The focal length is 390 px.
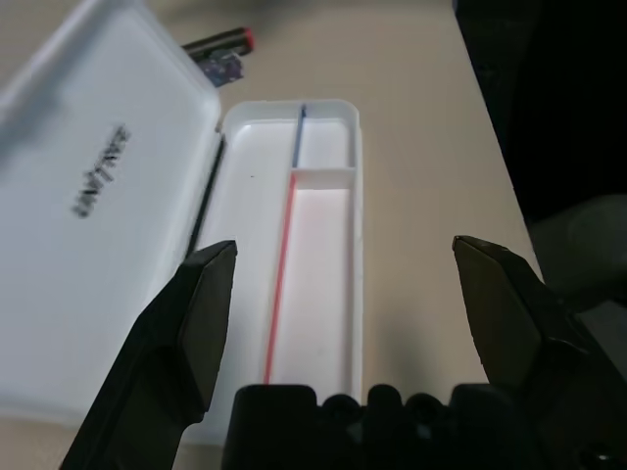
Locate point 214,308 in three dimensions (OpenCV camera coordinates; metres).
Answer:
(-0.026, 0.019, 0.102)

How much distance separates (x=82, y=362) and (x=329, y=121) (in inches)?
7.69

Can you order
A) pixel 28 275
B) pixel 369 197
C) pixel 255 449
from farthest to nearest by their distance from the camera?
pixel 369 197 > pixel 28 275 > pixel 255 449

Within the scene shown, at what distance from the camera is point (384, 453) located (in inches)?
2.18

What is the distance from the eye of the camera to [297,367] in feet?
0.537

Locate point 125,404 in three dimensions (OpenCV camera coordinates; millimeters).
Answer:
(-33, 29, 67)

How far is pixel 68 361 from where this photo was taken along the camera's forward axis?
14.2cm

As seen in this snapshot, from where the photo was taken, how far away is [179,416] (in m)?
0.085

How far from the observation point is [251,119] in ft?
0.859

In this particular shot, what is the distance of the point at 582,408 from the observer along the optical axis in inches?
2.72

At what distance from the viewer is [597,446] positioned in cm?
6.3

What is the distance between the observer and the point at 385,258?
19.7 cm

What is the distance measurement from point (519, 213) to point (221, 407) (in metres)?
0.177

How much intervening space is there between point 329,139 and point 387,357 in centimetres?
14.3

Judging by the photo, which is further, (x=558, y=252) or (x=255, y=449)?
(x=558, y=252)

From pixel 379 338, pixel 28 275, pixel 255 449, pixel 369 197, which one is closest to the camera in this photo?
pixel 255 449

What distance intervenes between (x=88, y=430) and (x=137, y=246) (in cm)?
12.7

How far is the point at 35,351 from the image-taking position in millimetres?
134

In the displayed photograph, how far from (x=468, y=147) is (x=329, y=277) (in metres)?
0.129

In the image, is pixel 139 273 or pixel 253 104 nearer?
pixel 139 273

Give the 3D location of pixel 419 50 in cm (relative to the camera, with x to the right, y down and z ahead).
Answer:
(8.5, -15.0, 30.9)

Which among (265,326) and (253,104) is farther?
(253,104)

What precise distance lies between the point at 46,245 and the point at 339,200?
138 mm
